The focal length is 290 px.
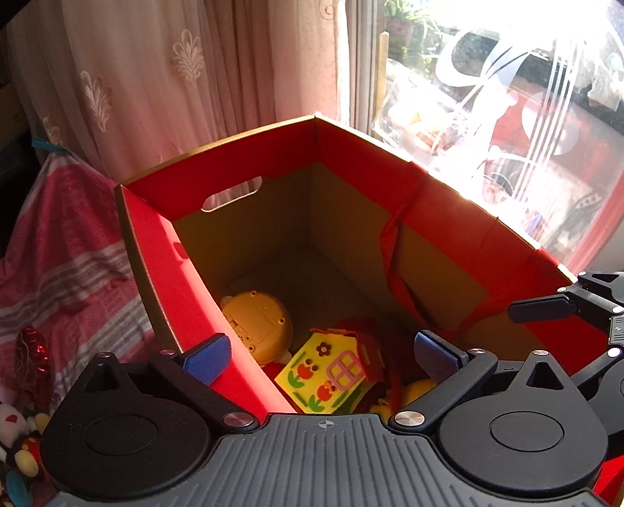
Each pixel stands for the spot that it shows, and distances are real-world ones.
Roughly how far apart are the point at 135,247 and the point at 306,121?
252mm

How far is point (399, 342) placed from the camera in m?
0.382

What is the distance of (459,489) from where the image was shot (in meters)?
0.037

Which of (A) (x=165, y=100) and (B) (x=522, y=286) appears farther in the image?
(A) (x=165, y=100)

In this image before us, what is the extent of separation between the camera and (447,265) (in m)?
0.288

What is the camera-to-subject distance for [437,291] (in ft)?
1.040

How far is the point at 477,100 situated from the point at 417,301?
0.446 meters

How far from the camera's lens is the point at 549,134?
1.252ft

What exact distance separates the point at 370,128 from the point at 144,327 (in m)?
0.748

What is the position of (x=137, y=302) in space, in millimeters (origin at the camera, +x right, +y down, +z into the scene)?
(-316, 64, 419)

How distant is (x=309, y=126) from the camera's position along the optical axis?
33.8cm

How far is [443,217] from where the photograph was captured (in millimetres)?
267

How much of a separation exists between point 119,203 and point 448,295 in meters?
0.351

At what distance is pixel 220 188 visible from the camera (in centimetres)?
31.4

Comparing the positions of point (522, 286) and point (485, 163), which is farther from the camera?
point (485, 163)

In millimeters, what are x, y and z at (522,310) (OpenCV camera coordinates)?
(153, 35, 184)

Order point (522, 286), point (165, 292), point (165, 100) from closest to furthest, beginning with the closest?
point (165, 292), point (522, 286), point (165, 100)

